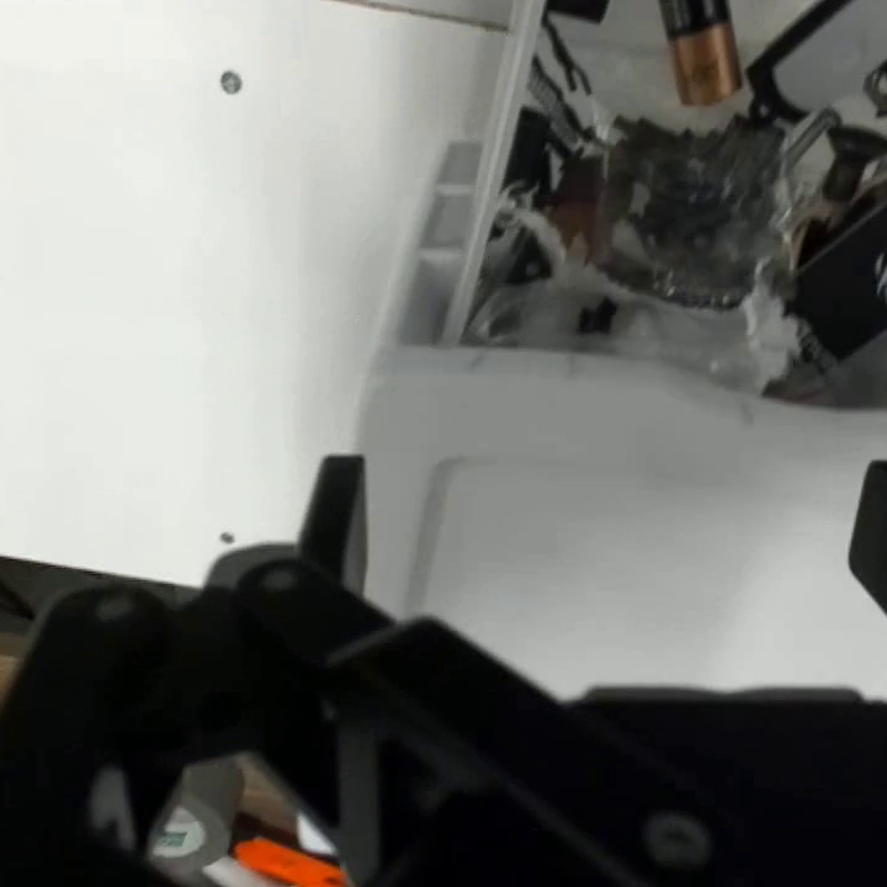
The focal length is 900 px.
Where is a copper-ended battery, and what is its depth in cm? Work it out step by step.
Location: (704, 63)
Edges: (670, 55), (736, 44)
Size in the image = √((736 − 670)² + (55 − 44)²) = 67 px
Actual size ≈ 1.4 cm
Distance from the camera = focal length × actual size / size in the image = 900 × 1.4 / 67 = 18.8 cm
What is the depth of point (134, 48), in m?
0.323
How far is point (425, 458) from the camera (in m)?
0.202
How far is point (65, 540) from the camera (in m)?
0.467
